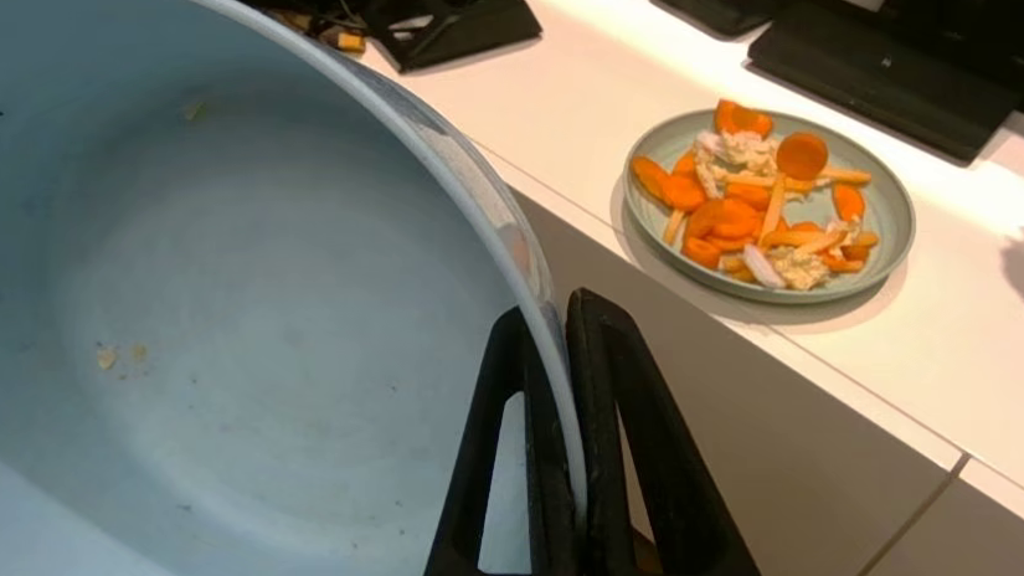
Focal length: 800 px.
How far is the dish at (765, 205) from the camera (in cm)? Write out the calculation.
Real size ≈ 19.4 cm
Edges: (627, 169), (909, 244)
Size in the image = √((909 − 627)² + (244 − 169)²) = 292 px
Distance from the camera = focal length × real size ÷ size in the image = 800 × 19.4 ÷ 292 = 53.2 cm
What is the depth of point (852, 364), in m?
0.485
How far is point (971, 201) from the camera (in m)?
0.590
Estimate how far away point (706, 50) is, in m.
0.709
